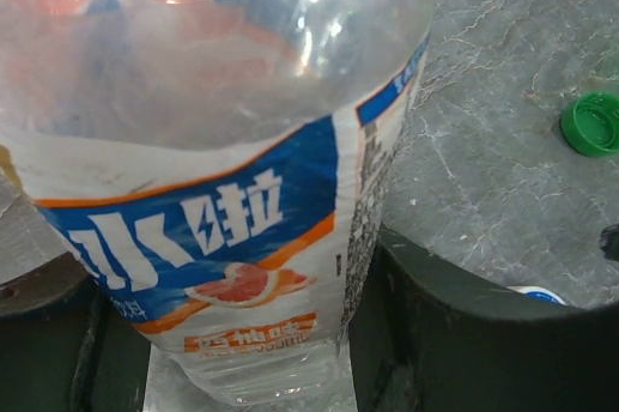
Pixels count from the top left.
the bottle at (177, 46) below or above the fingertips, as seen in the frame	Above.
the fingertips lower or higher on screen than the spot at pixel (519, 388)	Higher.
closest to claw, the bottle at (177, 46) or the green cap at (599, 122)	The bottle.
